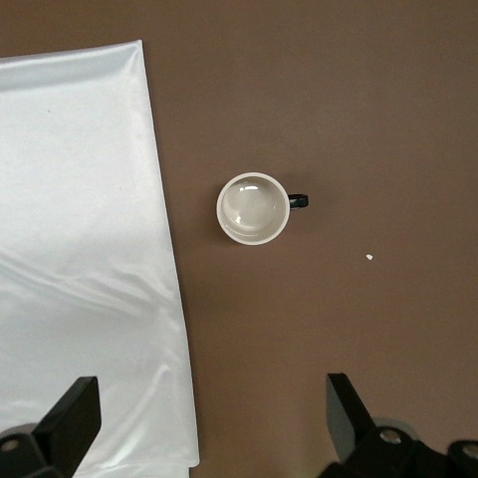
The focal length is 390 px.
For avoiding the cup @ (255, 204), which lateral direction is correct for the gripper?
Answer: left
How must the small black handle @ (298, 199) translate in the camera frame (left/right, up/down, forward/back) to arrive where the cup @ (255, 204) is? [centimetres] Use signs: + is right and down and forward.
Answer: (-6.1, 0.5, 2.3)
